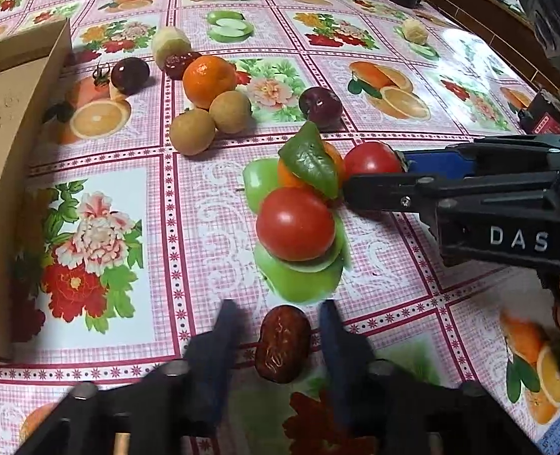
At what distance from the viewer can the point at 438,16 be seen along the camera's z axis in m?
0.449

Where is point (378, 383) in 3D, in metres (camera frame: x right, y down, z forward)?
(0.027, 0.042, 0.074)

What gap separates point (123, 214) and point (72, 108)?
11.7cm

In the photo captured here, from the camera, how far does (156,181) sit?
16.0cm

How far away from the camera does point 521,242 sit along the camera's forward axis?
0.071 meters

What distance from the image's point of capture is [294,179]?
144mm

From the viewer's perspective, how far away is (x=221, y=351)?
0.092 meters

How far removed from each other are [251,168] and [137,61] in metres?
0.126

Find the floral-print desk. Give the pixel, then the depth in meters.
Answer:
[394, 64], 0.283 meters

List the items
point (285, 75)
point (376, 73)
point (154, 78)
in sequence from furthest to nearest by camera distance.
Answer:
point (376, 73) > point (285, 75) > point (154, 78)

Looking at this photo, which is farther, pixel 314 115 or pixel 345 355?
pixel 314 115

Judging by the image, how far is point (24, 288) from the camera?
0.372 ft

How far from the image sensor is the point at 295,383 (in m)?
0.114

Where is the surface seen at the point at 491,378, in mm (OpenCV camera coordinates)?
(109, 78, 119)

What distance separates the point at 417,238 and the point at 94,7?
0.460m

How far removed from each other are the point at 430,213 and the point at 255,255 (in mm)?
80

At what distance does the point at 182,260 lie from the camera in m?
0.138

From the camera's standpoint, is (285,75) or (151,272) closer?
(151,272)
